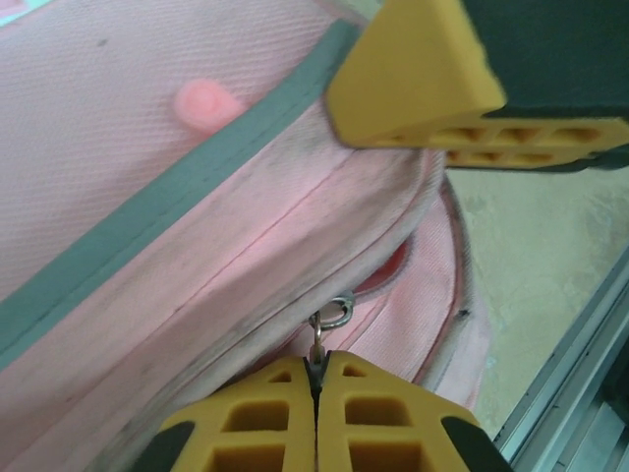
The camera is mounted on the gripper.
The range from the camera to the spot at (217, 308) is 0.08 meters.
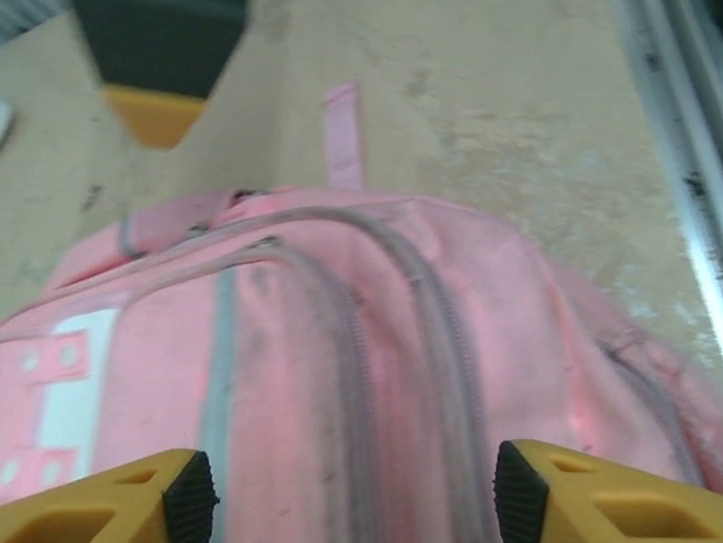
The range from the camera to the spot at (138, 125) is 0.20 meters.
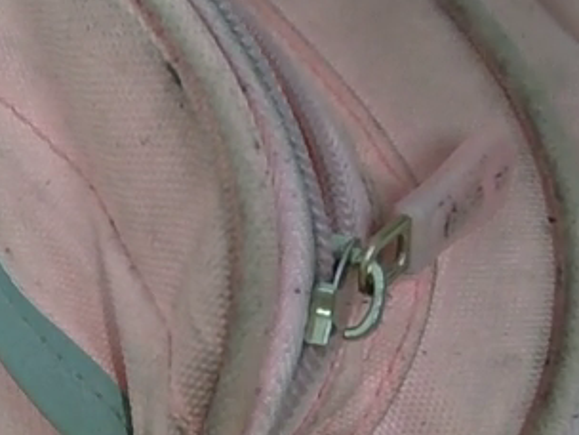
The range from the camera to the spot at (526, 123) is 0.13 meters.
